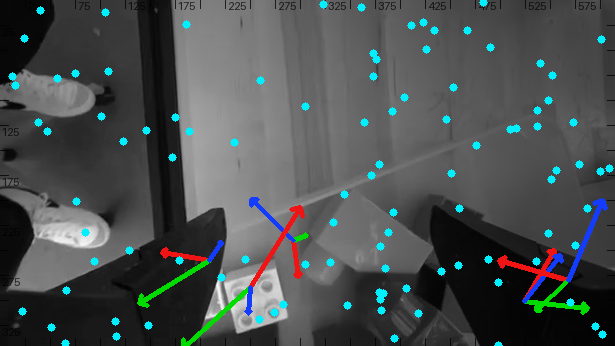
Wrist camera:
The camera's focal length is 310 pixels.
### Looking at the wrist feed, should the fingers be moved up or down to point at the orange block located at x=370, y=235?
down

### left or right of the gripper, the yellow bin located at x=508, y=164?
right

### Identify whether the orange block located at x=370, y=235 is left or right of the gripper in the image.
right

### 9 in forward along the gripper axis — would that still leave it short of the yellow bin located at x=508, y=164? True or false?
false

